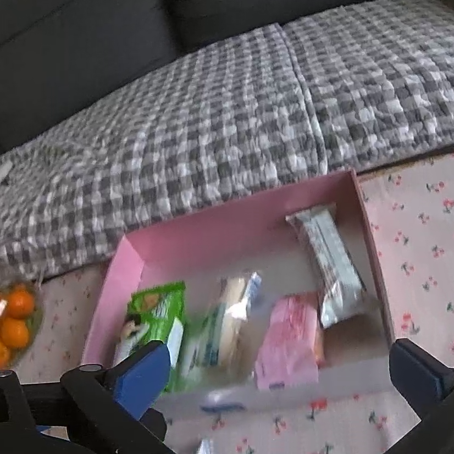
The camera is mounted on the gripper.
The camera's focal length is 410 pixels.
**Question:** I need the width of the pink packet seen at (290, 354).
(a) 2.6 cm (b) 3.8 cm
**Answer:** b

**Question:** Checking: how far is the pink packet seen at (290, 354) from my camera right now?
(a) 36.5 cm (b) 24.5 cm
**Answer:** b

